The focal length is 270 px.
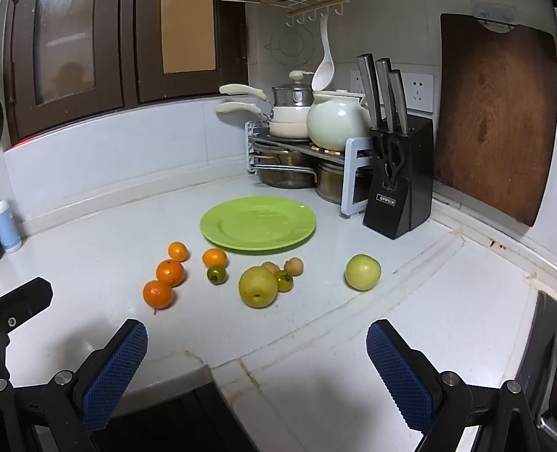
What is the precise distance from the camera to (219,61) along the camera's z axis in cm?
71.6

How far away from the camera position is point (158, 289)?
1.014 ft

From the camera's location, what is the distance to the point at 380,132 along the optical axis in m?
0.418

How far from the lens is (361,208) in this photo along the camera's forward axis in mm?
569

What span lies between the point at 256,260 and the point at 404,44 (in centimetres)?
60.2

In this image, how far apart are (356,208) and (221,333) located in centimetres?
39.1

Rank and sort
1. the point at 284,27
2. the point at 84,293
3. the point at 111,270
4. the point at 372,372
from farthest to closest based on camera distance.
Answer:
the point at 284,27, the point at 111,270, the point at 84,293, the point at 372,372

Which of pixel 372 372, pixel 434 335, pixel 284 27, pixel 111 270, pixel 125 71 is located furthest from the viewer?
pixel 284 27

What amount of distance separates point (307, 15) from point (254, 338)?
2.592 feet

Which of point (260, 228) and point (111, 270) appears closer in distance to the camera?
point (111, 270)

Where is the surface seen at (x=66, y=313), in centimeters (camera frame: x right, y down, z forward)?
(-31.3, 12.7, 28.8)

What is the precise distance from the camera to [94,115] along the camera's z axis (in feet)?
1.868

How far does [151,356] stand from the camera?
0.825 ft

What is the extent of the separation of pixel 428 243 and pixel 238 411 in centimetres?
45.1

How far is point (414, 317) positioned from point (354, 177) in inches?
11.80

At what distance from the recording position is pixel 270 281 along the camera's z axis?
321 mm

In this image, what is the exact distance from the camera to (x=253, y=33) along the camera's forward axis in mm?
688

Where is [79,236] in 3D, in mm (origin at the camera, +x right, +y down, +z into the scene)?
(-457, 18, 491)

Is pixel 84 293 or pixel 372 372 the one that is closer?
pixel 372 372

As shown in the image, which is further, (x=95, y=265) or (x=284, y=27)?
(x=284, y=27)

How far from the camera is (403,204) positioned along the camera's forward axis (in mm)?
453

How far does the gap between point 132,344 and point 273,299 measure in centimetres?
25.1

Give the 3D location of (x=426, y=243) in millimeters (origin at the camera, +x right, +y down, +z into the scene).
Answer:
(296, 31, 475)
